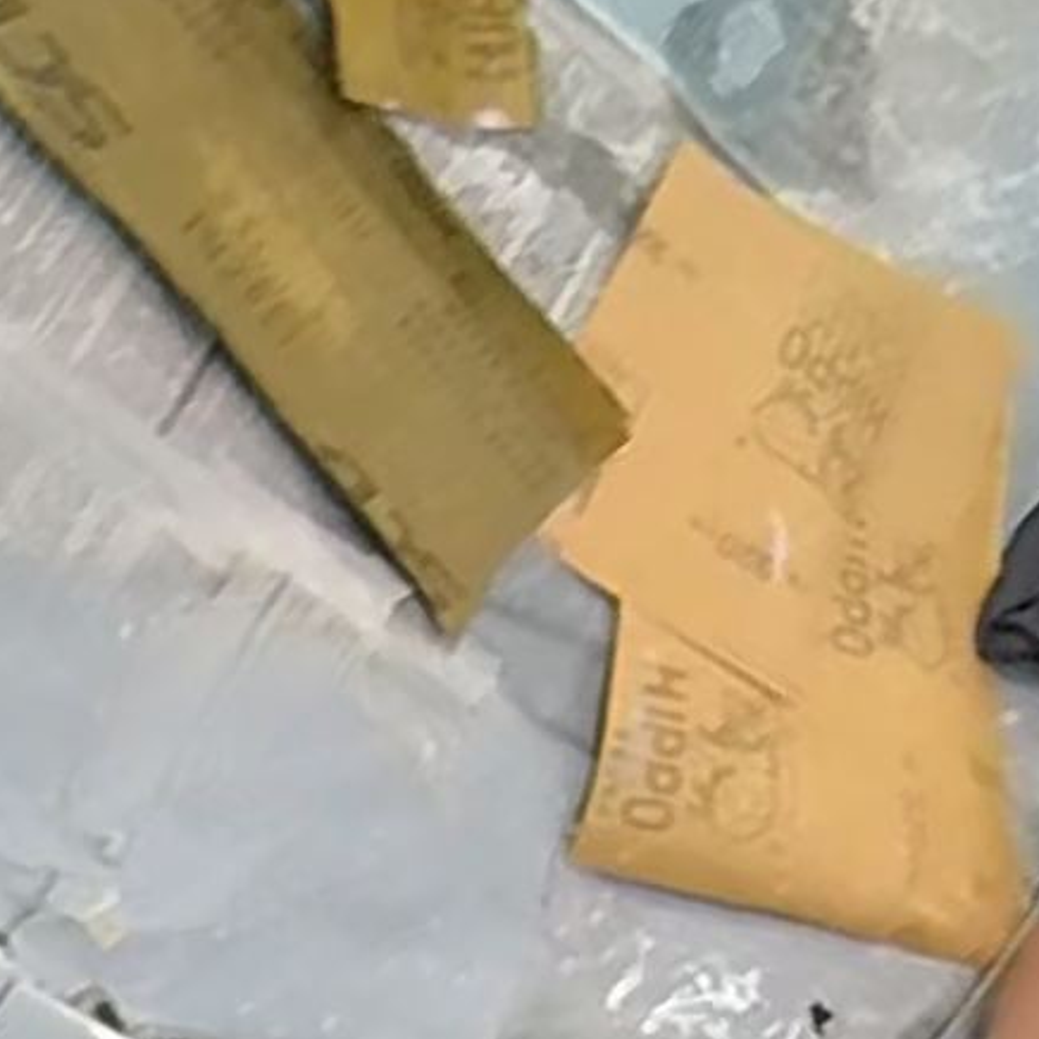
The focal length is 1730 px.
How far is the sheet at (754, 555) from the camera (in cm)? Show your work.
Endpoints: (698, 146), (703, 901)
Real size ≈ 23.4 cm
Apparent size = √((703 - 698)² + (901 - 146)²) = 755 px
Depth = focal length · real size / apparent size = 1730 · 23.4 / 755 = 53.6 cm
